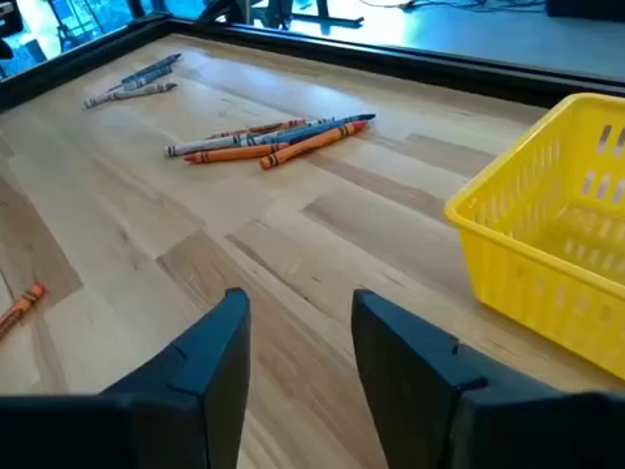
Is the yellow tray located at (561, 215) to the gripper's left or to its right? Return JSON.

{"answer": "right"}

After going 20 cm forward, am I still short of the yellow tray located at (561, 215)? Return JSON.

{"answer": false}

